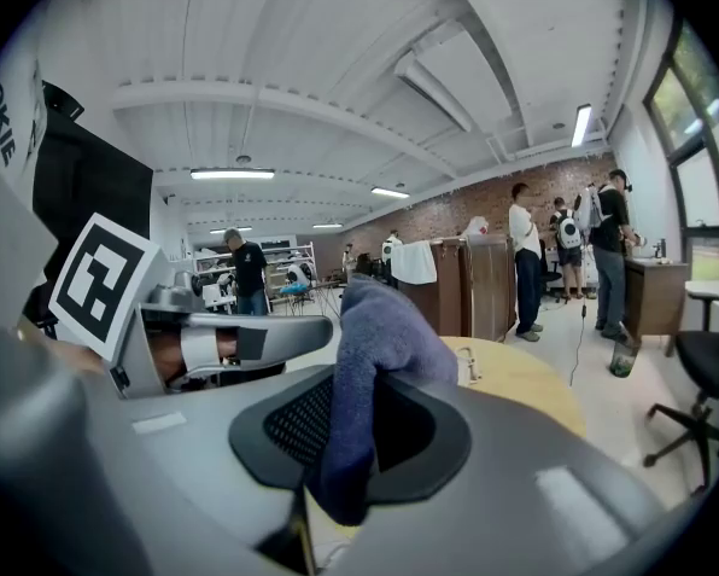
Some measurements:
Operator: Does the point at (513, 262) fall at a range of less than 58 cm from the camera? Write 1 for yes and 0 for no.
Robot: 0
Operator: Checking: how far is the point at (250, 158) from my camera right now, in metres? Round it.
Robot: ~1.70 m.
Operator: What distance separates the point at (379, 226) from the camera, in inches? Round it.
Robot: ~225 in.
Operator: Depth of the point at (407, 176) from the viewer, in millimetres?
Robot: ~3707 mm.
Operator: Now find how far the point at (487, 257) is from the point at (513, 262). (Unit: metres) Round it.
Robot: ~0.60 m.
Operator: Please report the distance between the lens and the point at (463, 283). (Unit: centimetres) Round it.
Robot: ~107 cm.
